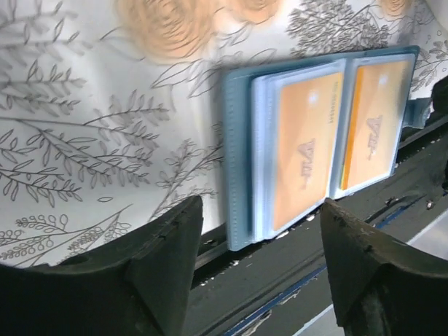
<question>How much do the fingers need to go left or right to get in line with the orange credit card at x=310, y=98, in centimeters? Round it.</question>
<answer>Probably 3 cm to the right.</answer>
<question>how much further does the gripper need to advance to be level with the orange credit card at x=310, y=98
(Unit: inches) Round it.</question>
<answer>Around 2 in forward.</answer>
